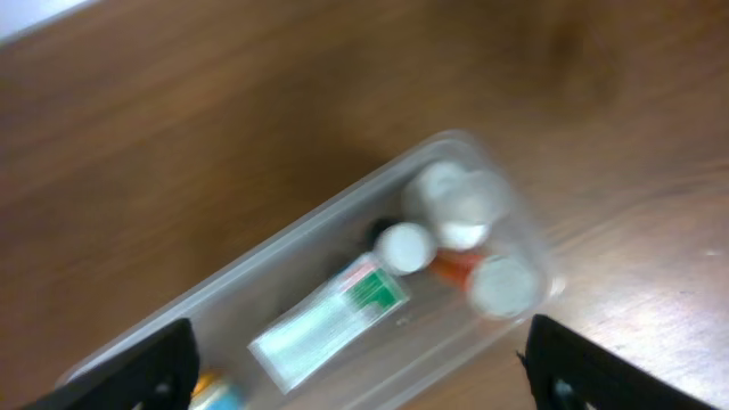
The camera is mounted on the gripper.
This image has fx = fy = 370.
you're the gripper. is the white cap located at 406,244 less than 200mm from your fingertips? Format: JSON
Answer: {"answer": true}
Horizontally speaking, is the container located at 431,336 right of the tool tip? Format: JSON
Answer: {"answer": true}
How far should the end effector advance along its axis to be level with the container located at 431,336? I need it in mm. Format: JSON
Answer: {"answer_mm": 178}
